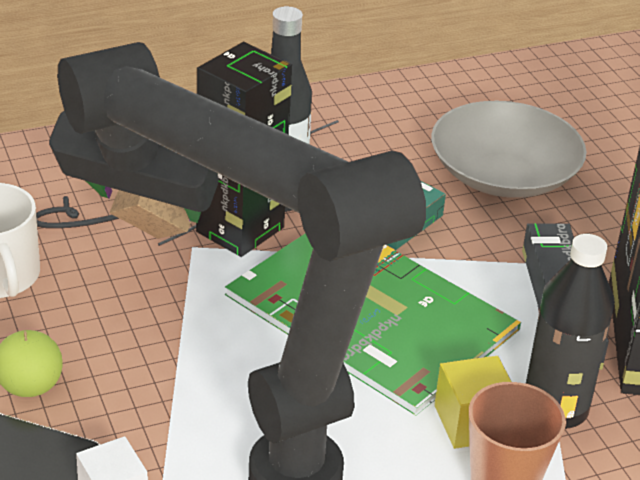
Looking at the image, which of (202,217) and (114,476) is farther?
(202,217)

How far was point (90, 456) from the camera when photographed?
1267 mm

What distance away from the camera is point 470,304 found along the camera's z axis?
4.946 feet

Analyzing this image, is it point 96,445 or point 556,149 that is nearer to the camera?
point 96,445

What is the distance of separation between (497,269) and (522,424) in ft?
0.938

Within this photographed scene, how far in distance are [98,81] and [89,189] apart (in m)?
0.451

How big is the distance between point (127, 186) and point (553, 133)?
57.8 cm

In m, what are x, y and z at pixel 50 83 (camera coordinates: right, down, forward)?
(-0.615, -0.357, 3.386)

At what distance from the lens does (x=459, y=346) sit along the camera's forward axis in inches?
57.35

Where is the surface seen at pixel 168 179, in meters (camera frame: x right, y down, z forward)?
(-0.137, -0.055, 1.341)

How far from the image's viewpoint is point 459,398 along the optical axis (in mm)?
1333

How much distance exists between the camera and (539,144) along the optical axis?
5.711 ft

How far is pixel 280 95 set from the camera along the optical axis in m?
1.488

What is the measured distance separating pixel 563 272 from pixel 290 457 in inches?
11.46

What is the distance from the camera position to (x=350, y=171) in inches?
40.50

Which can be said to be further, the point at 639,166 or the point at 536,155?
the point at 536,155

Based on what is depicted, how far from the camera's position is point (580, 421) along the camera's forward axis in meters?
1.393
